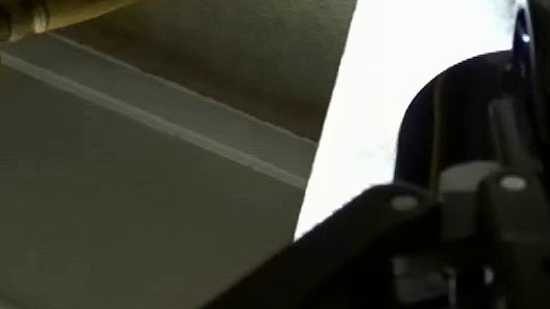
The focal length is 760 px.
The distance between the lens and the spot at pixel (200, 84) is 114.0 centimetres.
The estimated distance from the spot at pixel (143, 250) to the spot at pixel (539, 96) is 81.6 centimetres.
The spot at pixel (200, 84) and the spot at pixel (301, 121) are 16.0 centimetres apart.
